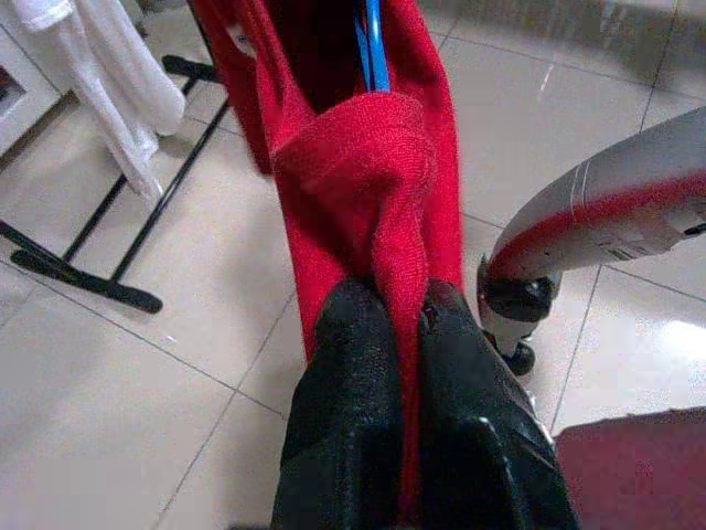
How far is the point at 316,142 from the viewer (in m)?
0.08

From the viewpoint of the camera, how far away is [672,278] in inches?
34.28

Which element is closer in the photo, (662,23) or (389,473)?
(389,473)

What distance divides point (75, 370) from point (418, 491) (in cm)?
99.8

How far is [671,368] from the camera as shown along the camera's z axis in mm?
800

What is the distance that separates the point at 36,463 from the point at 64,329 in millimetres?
250

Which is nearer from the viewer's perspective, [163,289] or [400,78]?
[400,78]

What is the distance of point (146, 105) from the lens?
2.910ft

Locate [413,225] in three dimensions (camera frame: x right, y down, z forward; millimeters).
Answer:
(9, -7, 78)

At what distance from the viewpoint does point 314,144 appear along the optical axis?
0.08m

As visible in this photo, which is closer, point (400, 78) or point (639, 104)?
point (400, 78)

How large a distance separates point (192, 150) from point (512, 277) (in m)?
0.85

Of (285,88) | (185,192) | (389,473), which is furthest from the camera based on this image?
(185,192)

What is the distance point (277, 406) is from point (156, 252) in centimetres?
43.4

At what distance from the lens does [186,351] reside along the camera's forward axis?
0.88 metres

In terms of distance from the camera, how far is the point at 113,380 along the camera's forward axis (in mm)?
863

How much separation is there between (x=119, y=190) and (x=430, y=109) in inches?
43.43

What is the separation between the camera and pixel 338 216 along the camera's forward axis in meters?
0.09

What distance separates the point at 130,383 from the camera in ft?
2.82

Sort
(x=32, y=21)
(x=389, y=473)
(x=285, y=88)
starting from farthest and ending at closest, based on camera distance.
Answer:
(x=32, y=21)
(x=285, y=88)
(x=389, y=473)

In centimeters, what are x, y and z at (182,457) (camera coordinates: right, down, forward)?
(-32.1, 34.9, 80.6)

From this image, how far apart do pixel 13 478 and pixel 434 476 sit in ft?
3.45

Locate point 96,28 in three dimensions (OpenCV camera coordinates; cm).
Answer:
(-42.2, -38.1, 71.0)
